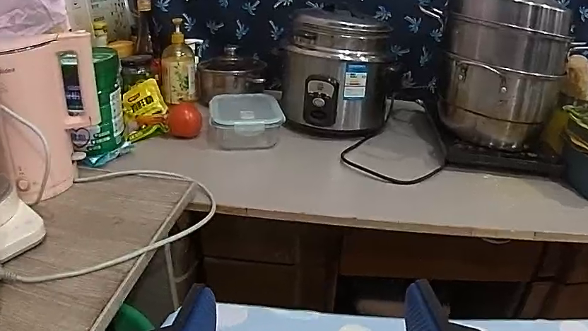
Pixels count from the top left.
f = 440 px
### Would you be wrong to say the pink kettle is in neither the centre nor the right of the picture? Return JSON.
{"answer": "no"}

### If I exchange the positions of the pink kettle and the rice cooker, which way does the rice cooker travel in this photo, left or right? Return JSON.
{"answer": "left"}

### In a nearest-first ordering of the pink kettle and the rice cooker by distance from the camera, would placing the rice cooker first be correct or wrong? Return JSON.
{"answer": "wrong"}

